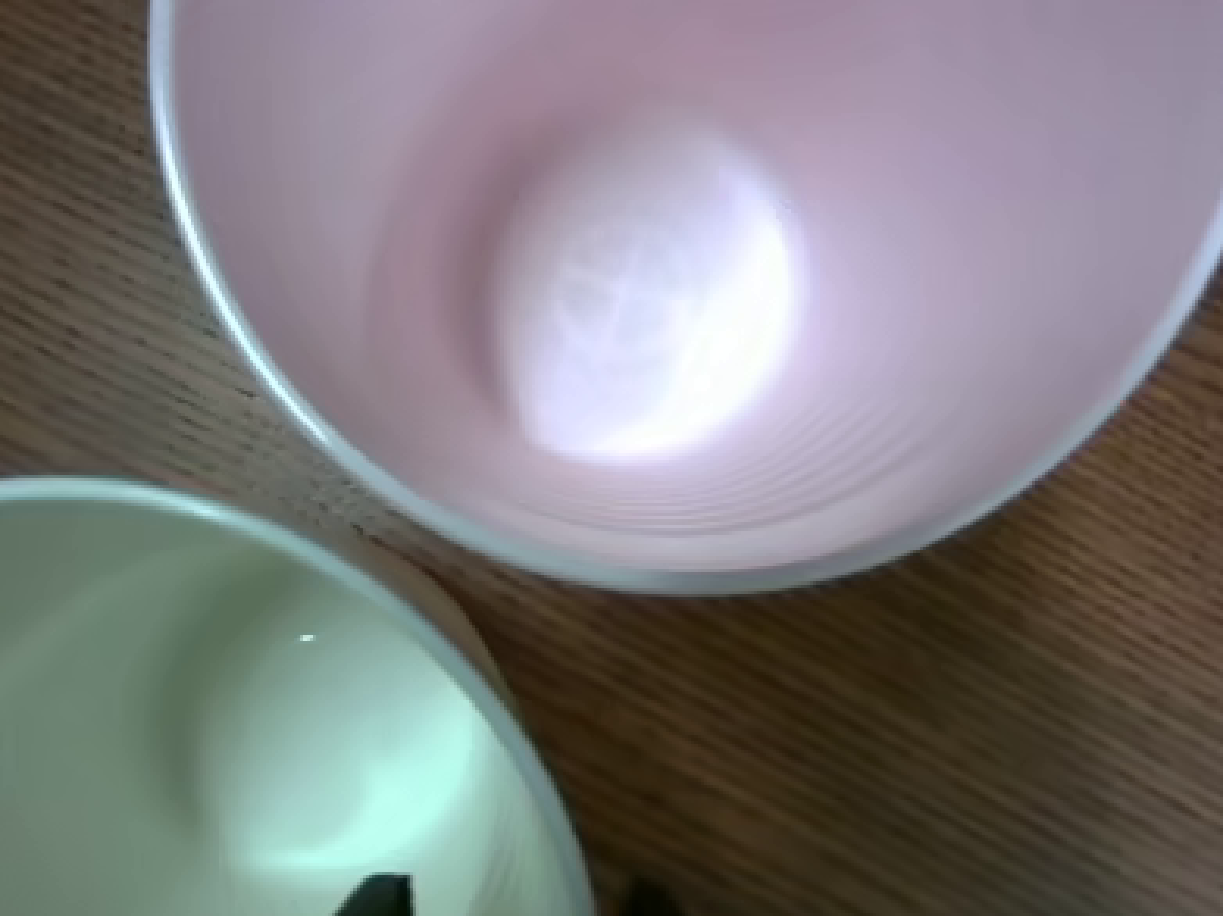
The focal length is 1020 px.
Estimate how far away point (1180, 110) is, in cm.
7.3
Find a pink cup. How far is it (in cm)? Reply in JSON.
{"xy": [702, 279], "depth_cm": 15.0}
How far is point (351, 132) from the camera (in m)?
0.109
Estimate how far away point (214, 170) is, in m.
0.074
